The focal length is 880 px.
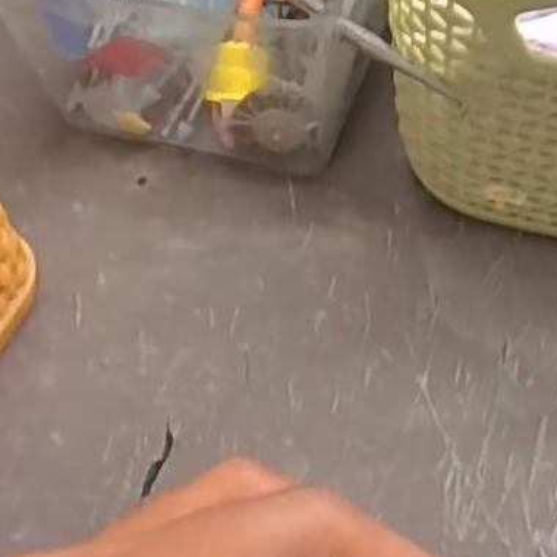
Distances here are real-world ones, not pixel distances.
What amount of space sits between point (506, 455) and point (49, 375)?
0.11m

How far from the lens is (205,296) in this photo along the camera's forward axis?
0.761 ft

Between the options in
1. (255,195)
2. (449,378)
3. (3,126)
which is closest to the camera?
(449,378)

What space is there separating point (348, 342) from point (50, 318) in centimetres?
7.8

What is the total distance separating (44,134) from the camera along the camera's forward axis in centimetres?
26.8

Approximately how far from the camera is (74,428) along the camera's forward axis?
21.6cm

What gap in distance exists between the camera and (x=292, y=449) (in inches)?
8.15

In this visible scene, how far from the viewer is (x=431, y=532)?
193 millimetres

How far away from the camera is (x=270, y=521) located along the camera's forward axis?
5.72 inches

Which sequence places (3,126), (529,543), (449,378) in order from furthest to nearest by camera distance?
(3,126)
(449,378)
(529,543)

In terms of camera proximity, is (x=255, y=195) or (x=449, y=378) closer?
(x=449, y=378)

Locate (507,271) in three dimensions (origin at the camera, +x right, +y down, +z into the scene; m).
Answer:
(0.060, -0.002, 0.227)

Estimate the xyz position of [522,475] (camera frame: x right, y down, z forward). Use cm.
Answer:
(5.5, 4.4, 19.8)

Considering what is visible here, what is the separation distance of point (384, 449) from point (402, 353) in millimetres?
25

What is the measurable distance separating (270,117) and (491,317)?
3.07 inches

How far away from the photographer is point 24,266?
225mm

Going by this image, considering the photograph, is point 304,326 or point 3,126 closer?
point 304,326

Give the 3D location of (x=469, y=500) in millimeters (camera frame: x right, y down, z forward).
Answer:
(42, 49, 196)

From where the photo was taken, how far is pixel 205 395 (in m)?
0.22

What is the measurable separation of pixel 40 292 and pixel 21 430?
3.8 centimetres

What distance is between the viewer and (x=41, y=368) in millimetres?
225

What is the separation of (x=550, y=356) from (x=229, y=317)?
0.08 m

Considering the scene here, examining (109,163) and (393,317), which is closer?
(393,317)
